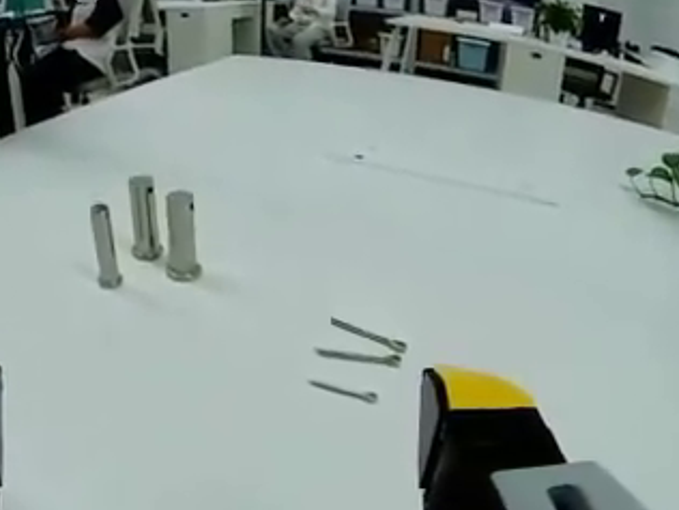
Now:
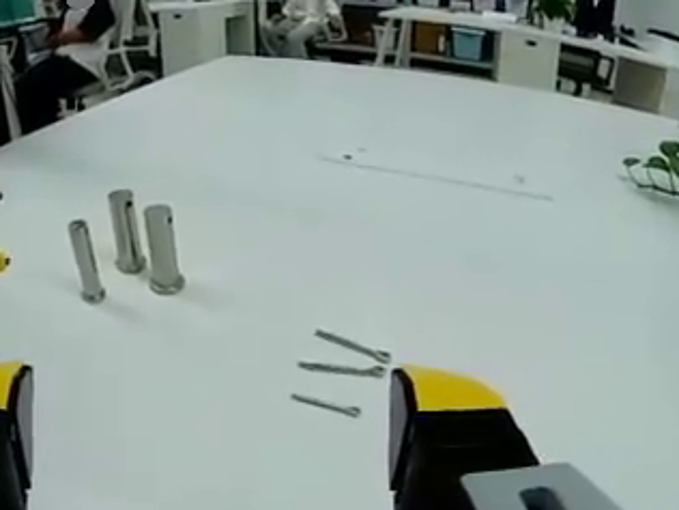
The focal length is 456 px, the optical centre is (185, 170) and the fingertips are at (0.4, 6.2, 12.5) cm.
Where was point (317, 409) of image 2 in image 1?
[334, 395]
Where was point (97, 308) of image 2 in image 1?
[114, 294]
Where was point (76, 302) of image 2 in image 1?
[92, 287]
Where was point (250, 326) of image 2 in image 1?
[266, 314]
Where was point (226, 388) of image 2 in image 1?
[244, 374]
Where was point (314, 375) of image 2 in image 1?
[331, 362]
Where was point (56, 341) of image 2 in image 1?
[71, 326]
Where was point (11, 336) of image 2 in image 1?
[25, 321]
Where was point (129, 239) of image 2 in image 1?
[148, 226]
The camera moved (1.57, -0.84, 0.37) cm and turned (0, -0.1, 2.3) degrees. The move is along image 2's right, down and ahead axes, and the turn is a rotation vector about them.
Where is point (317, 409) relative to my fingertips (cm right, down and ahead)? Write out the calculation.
In image 1: (334, 395)
Lens distortion: too large to triangulate
Depth ≈ 22.0 cm
Right of the camera ≈ 7.3 cm
Down from the camera ≈ 13.3 cm
From the fingertips = (right, down, depth) - fingertips = (7.3, 13.3, 22.0) - (0.4, 6.2, 12.5) = (6.9, 7.1, 9.5) cm
Between the fingers? no
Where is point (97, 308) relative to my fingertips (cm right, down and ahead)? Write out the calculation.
In image 1: (114, 294)
Lens distortion: small
With the camera's turn undone = (114, 294) rotated by (0, 0.1, -2.3) degrees = (120, 297)
Parallax in x = 120 - 97 = 23 px
Pixels from centre = 120 - 185 = -65 px
Depth = (focal length · move right - pixels from centre · move ahead) / parallax = (456 · 1.57 - (-65) · 0.37) / 23 = (715.92 - (-24.05)) / 23 = 739.97 / 23 = 32.2 cm
Right of the camera ≈ -6.5 cm
Down from the camera ≈ 10.2 cm
From the fingertips = (right, down, depth) - fingertips = (-6.5, 10.2, 32.2) - (0.4, 6.2, 12.5) = (-6.9, 4.0, 19.7) cm
Between the fingers? no
